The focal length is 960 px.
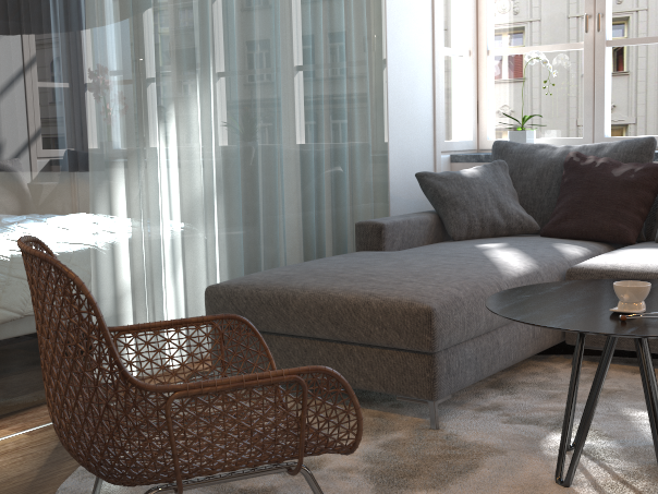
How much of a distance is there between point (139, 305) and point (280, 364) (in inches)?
23.0

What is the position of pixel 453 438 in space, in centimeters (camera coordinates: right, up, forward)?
(38, -58, 290)

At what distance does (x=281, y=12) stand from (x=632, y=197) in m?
1.72

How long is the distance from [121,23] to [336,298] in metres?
1.23

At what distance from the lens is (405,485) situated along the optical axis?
8.25 ft

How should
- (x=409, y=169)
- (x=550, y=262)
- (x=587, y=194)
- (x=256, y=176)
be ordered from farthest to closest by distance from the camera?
(x=409, y=169), (x=587, y=194), (x=256, y=176), (x=550, y=262)

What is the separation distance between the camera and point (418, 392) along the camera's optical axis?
302cm

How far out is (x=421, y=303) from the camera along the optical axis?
299 cm

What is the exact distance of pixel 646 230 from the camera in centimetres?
447

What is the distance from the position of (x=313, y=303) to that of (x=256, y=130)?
1.06 meters

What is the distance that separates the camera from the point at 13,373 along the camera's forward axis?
3.09 metres

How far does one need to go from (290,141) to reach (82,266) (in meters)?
1.23

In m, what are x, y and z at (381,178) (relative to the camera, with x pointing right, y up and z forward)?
(0.26, 0.34, 4.78)

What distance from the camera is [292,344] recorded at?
330cm

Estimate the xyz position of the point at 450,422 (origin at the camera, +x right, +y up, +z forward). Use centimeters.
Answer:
(39, -56, 307)

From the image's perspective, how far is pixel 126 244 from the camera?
11.3 feet

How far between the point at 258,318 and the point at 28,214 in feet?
2.75

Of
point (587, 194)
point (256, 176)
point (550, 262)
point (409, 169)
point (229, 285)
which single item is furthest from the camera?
point (409, 169)

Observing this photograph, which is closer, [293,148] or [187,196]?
[187,196]

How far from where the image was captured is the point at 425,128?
200 inches

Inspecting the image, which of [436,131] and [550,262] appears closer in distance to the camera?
[550,262]

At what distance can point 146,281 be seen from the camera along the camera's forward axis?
354 centimetres

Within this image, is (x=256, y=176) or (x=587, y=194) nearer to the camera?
(x=256, y=176)
